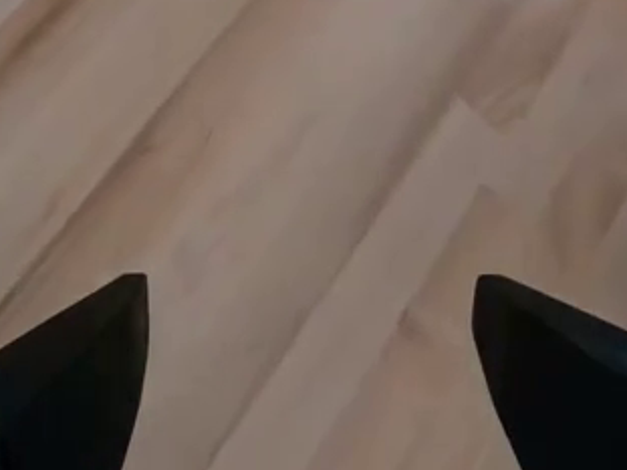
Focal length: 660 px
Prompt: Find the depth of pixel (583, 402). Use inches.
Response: 3.2 in.

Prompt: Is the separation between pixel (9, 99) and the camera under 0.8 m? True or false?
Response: True.

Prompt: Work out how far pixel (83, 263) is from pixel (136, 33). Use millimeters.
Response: 131 mm.

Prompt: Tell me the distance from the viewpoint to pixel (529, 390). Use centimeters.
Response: 9.2 cm.

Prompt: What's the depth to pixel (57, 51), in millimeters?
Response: 338 mm.

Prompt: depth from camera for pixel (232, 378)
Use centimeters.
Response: 35.7 cm.

